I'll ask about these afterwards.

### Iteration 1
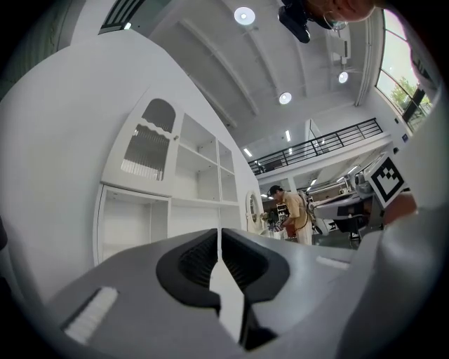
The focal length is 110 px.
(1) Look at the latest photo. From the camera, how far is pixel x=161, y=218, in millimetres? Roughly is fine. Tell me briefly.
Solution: In camera coordinates, pixel x=161, y=218 has a depth of 454 millimeters.
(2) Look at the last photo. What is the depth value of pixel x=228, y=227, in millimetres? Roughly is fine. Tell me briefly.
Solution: Along the camera's viewing axis, pixel x=228, y=227 is 999 millimeters out.

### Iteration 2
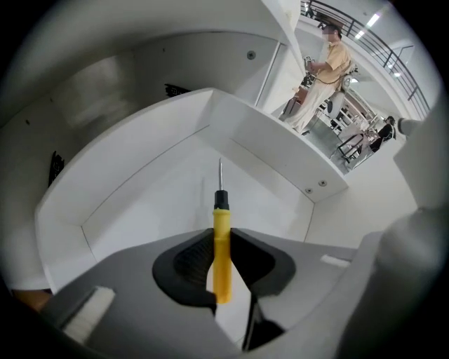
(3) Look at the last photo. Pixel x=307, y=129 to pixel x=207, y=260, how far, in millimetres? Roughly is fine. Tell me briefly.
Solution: Pixel x=307, y=129 and pixel x=207, y=260 are 2812 millimeters apart.
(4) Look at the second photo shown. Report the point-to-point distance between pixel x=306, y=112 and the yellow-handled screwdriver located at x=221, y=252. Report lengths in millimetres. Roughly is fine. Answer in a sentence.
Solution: The 3D distance between pixel x=306, y=112 and the yellow-handled screwdriver located at x=221, y=252 comes to 1863 millimeters.
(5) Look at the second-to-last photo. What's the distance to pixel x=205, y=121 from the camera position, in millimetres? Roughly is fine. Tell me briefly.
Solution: From the lens, pixel x=205, y=121 is about 1464 millimeters away.
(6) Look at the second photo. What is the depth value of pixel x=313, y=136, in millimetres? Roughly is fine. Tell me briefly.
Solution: From the lens, pixel x=313, y=136 is about 1702 millimeters away.
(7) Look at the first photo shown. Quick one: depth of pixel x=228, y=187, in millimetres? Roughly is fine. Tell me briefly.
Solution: By my estimate, pixel x=228, y=187 is 1102 millimeters from the camera.
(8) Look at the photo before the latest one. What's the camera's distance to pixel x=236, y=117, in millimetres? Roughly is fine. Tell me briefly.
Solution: The depth at pixel x=236, y=117 is 5498 millimeters.
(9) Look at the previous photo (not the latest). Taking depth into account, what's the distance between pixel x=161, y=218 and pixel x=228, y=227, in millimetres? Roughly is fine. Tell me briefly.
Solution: The distance of pixel x=161, y=218 from pixel x=228, y=227 is about 714 millimeters.
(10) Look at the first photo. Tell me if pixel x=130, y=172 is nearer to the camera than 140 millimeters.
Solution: no
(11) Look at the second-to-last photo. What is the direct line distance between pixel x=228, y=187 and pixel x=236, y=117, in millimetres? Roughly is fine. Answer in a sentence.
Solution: Taking depth into account, pixel x=228, y=187 and pixel x=236, y=117 are 5715 millimeters apart.
